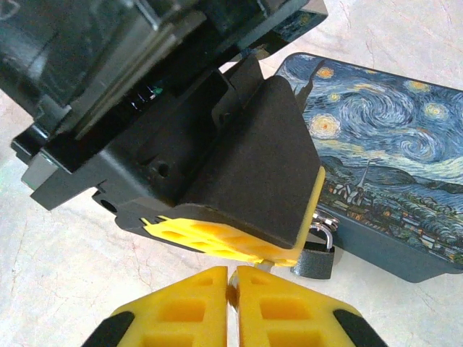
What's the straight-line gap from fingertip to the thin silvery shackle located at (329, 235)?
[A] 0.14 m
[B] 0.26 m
[A]

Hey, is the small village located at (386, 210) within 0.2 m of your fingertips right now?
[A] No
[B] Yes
[B]

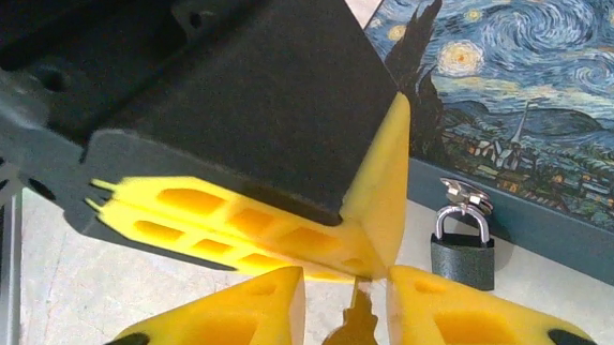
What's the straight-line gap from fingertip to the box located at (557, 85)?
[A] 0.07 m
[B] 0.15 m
[B]

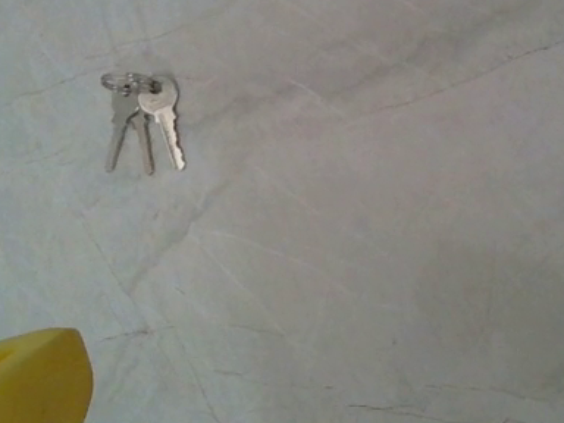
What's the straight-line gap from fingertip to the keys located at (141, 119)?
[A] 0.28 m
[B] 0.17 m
[B]

